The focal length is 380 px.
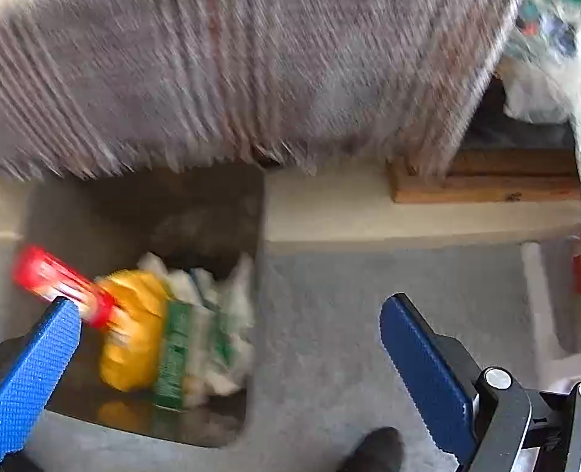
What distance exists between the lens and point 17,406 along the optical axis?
62 millimetres

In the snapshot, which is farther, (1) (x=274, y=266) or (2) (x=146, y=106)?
(1) (x=274, y=266)

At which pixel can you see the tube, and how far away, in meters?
(56, 284), 0.244 meters

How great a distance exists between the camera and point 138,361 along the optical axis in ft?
1.00

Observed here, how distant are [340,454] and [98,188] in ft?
1.30

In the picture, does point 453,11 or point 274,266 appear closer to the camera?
point 453,11

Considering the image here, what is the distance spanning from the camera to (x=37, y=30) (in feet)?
0.44

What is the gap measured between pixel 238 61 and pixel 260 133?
0.197 feet

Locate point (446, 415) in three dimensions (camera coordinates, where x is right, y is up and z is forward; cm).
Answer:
(3.7, -4.1, 7.4)

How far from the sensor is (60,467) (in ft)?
1.17

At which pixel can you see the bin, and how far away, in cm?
[117,210], 37.5 cm

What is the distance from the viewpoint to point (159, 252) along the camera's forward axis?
40.4 cm

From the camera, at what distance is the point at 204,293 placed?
375 mm

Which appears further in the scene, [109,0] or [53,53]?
[53,53]

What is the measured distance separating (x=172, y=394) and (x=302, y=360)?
0.528 ft

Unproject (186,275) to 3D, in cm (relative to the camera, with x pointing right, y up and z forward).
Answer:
(-10.9, -4.3, 38.7)

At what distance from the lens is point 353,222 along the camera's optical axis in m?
0.45

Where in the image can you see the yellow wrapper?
(132,333)

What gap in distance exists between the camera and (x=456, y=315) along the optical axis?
0.44 metres

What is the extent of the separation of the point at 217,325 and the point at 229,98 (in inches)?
9.27

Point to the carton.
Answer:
(181, 357)
